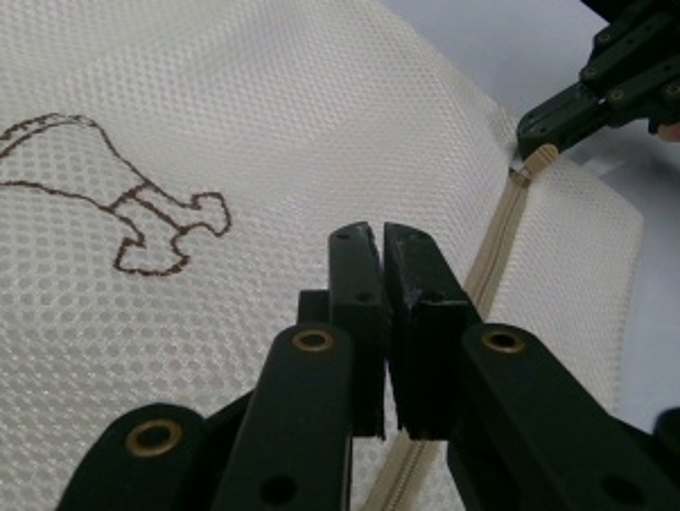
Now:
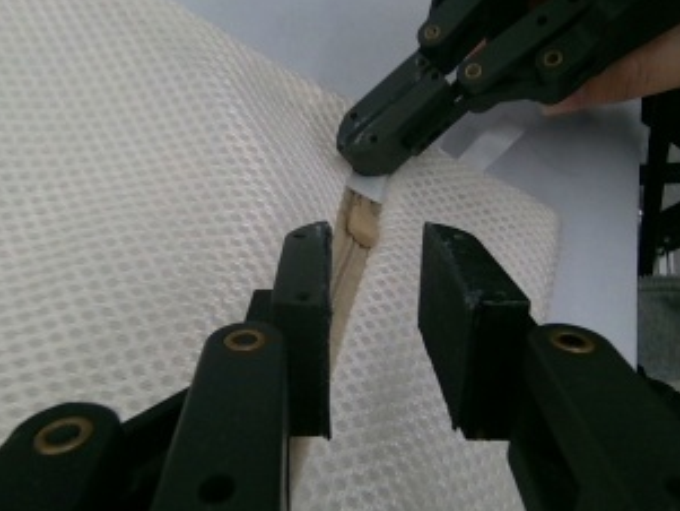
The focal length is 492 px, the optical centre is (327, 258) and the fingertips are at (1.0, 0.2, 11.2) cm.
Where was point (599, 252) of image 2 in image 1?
[668, 269]
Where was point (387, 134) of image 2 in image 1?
[552, 128]
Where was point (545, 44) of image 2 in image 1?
[669, 81]
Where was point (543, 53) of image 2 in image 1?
[667, 86]
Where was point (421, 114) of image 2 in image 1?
[578, 118]
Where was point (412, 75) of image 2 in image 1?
[574, 94]
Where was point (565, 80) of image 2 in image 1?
out of view
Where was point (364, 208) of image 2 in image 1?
[521, 183]
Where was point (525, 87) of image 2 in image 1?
[651, 108]
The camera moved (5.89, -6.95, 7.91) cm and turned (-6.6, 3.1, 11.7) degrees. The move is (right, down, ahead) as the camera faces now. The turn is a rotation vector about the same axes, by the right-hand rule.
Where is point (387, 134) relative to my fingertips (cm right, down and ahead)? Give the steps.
In image 1: (552, 128)
Lens distortion: small
With the camera's turn undone = (552, 128) rotated by (6.6, -3.1, -11.7) degrees = (492, 27)
Disparity in y = 27 - 134 = -107 px
Pixels from centre = 27 - 258 = -231 px
Depth = (focal length * move down - pixels from centre * move ahead) / disparity = (492 * (-6.95) - (-231) * 7.91) / (-107) = (-3419.4 - (-1827.21)) / (-107) = -1592.19 / (-107) = 14.9 cm
Right of the camera = (x - centre x) * depth / focal length = (387 - 327) * 14.9 / 492 = 1.8 cm
Down from the camera = (y - centre y) * depth / focal length = (134 - 258) * 14.9 / 492 = -3.8 cm
Offset = (right, down, depth) - fingertips = (1.8, -3.8, 14.9) - (1.0, 0.2, 11.2) = (0.8, -4.0, 3.7) cm
Is that point where the fingertips would close? no
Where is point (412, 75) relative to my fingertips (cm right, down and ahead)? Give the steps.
In image 1: (574, 94)
Lens distortion: small
With the camera's turn undone = (574, 94) rotated by (6.6, -3.1, -11.7) degrees = (509, -13)
Disparity in x = 509 - 412 = 97 px
Pixels from centre = 509 - 327 = 182 px
Depth = (focal length * move right - pixels from centre * move ahead) / disparity = (492 * 5.89 - 182 * 7.91) / 97 = (2897.88 - 1439.62) / 97 = 1458.26 / 97 = 15.0 cm
Right of the camera = (x - centre x) * depth / focal length = (412 - 327) * 15.0 / 492 = 2.6 cm
Down from the camera = (y - centre y) * depth / focal length = (75 - 258) * 15.0 / 492 = -5.6 cm
Offset = (right, down, depth) - fingertips = (2.6, -5.6, 15.0) - (1.0, 0.2, 11.2) = (1.6, -5.8, 3.8) cm
Is that point where the fingertips would close? no
